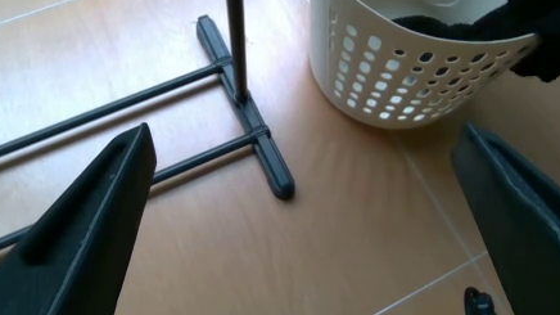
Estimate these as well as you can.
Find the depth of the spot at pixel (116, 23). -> around 79.2 centimeters
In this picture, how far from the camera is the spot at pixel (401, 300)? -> around 65.4 centimeters
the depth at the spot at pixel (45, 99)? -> around 72.8 centimeters
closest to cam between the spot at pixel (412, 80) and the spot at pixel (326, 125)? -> the spot at pixel (412, 80)
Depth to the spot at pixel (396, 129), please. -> around 76.1 centimeters
